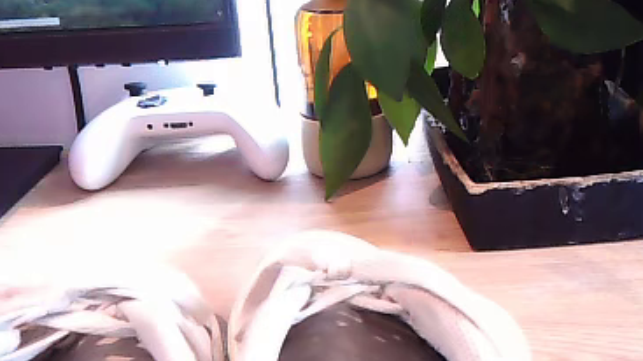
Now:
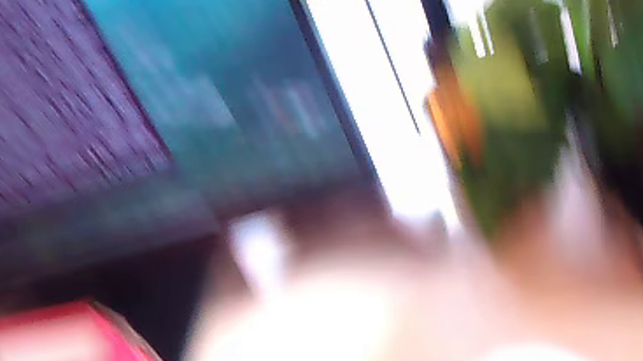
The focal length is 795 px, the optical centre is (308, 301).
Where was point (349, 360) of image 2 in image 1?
[159, 249]
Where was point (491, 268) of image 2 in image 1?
[323, 207]
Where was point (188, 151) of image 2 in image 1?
out of view
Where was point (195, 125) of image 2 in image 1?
out of view
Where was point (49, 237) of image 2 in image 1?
out of view
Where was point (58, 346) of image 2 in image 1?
out of view
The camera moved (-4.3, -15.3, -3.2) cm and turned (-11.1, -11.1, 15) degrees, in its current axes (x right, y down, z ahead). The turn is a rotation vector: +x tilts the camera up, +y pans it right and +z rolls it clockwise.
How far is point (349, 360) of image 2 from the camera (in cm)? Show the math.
Same point in image 1: (159, 249)
Lens distortion: small
With the camera's turn undone = (159, 249) rotated by (11.1, 11.1, -15) degrees = (283, 115)
Shift in y = 115 - 360 = -245 px
Pixels from centre = 115 - 301 = -186 px
Depth = (focal length × move down - pixels from centre × move ahead) / shift = (795 × (-15.3) - (-186) × (-3.2)) / (-245) = (-12163.5 - 595.2) / (-245) = -12758.7 / (-245) = 52.1 cm
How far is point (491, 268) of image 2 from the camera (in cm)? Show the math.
Same point in image 1: (323, 207)
Lens distortion: small
With the camera's turn undone = (323, 207) rotated by (11.1, 11.1, -15) degrees = (435, 21)
Shift in y = 21 - 268 = -247 px
Pixels from centre = 21 - 301 = -280 px
Depth = (focal length × move down - pixels from centre × move ahead) / shift = (795 × (-15.3) - (-280) × (-3.2)) / (-247) = (-12163.5 - 896) / (-247) = -13059.5 / (-247) = 52.9 cm
